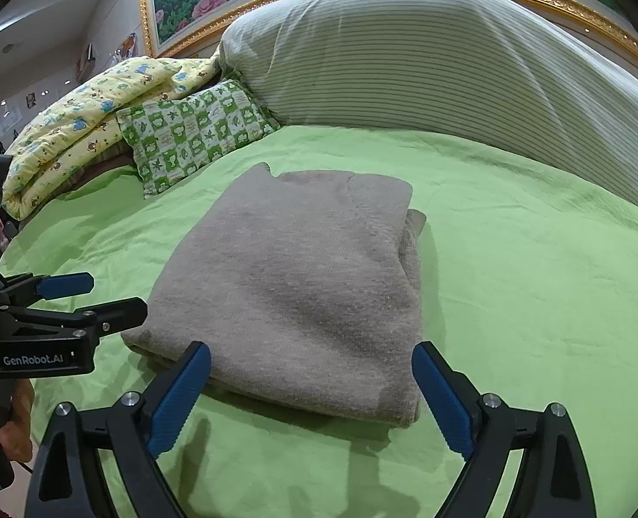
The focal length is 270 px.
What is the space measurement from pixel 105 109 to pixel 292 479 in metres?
0.655

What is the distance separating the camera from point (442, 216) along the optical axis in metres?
0.307

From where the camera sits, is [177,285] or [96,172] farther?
[96,172]

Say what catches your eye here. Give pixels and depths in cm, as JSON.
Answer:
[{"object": "green sheet", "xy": [532, 287], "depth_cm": 21.3}]

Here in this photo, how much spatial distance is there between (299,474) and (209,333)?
113 millimetres

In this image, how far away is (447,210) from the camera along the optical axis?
315 mm

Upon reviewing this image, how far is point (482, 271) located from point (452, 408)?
207mm

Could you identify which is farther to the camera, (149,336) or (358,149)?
(358,149)

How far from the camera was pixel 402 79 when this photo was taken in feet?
1.324

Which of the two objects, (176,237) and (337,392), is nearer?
(337,392)

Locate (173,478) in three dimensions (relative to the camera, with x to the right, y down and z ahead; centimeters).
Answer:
(-10.4, 15.7, 12.7)

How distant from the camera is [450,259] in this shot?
10.02 inches

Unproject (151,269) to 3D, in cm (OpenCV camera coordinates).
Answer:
(-21.0, 1.0, 29.8)

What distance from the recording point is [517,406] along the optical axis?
13.8 cm

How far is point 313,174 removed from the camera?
32.4 centimetres

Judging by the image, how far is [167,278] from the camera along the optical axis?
204 mm

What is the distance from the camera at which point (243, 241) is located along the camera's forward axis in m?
0.217

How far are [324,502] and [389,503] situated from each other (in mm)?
40
